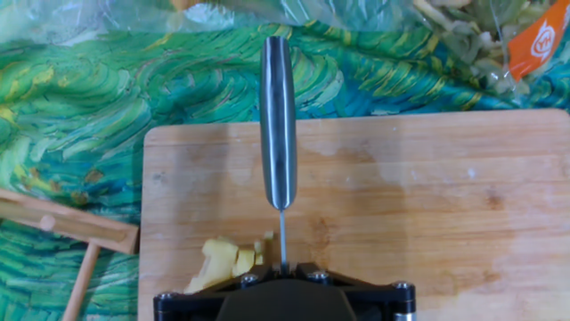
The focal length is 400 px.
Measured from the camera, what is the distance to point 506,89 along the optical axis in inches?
12.26

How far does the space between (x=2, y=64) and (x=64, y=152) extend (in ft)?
0.33

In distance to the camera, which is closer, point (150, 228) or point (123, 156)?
point (150, 228)

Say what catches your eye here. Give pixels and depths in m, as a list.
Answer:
- knife (278, 116): 0.169 m

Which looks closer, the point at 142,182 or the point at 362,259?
the point at 362,259

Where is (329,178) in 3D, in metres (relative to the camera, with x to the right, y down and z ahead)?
(0.031, 0.009, 0.301)

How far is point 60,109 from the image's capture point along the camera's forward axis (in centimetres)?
33.4

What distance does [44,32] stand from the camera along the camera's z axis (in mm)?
346

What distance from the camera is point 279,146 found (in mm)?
170

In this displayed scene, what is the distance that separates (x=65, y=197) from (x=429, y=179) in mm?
283

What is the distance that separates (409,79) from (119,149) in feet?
0.78

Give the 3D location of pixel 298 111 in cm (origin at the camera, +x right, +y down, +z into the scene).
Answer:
(0.9, -4.6, 33.1)

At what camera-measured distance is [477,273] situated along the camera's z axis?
0.28 metres

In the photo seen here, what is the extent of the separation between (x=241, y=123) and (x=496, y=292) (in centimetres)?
21.9

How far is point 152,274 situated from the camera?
29.1 centimetres

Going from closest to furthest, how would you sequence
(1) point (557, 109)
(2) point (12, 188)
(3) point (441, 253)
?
1. (3) point (441, 253)
2. (1) point (557, 109)
3. (2) point (12, 188)

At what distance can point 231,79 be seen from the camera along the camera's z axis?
33.4cm

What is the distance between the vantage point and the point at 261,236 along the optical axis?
0.29 m
